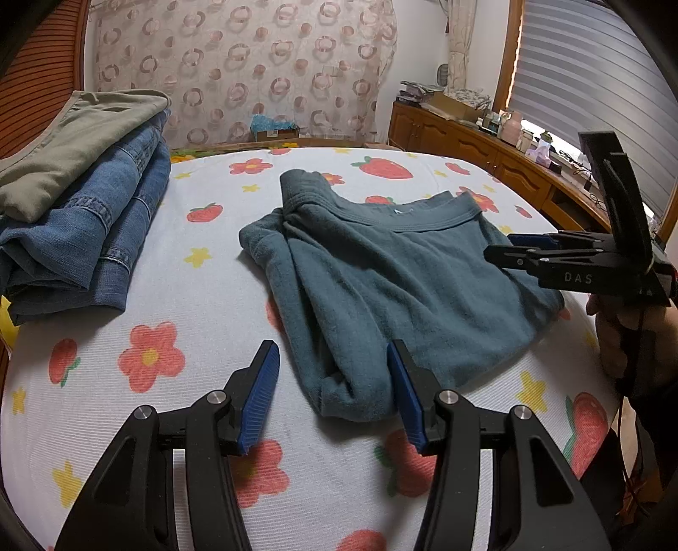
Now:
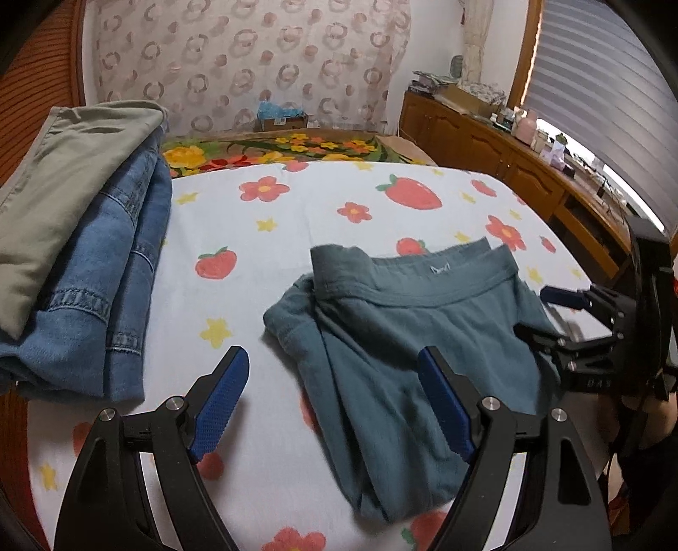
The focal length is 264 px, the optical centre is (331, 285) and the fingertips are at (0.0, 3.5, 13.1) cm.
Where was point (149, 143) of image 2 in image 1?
[155, 122]
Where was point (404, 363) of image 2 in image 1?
[364, 261]
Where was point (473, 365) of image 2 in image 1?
[437, 272]
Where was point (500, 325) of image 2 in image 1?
[467, 251]
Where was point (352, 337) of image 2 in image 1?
[313, 238]
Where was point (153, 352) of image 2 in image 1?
[140, 276]
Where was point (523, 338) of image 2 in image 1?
[493, 261]
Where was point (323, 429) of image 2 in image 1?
[283, 320]
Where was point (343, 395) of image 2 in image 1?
[304, 279]
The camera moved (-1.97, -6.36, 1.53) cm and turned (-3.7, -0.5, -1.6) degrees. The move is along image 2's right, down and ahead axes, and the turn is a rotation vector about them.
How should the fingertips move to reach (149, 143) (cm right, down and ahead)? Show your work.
In image 1: (155, 122)
Lens distortion: too large to triangulate
Estimated depth ≈ 15.8 cm
Right of the camera ≈ -15.4 cm
Down from the camera ≈ -12.0 cm
From the fingertips = (right, down, depth) - fingertips = (-15.4, -12.0, 15.8) - (0.0, 3.5, 13.1) = (-15.4, -15.5, 2.7) cm
Is that point where the fingertips would close? no
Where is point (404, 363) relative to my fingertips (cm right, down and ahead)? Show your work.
In image 1: (364, 261)
Lens distortion: small
Without the rotation = (364, 261) rotated by (3.7, 0.5, 1.6) degrees = (368, 245)
Disparity in y = 245 - 363 = -118 px
Pixels from centre = 245 - 285 = -40 px
Depth = (focal length × move down - pixels from centre × move ahead) / disparity = (264 × (-6.36) - (-40) × 1.53) / (-118) = (-1679.04 - (-61.2)) / (-118) = -1617.84 / (-118) = 13.7 cm
Right of the camera ≈ 4.0 cm
Down from the camera ≈ 4.3 cm
From the fingertips = (right, down, depth) - fingertips = (4.0, 4.3, 13.7) - (0.0, 3.5, 13.1) = (4.0, 0.8, 0.6) cm
Is that point where the fingertips would close? maybe
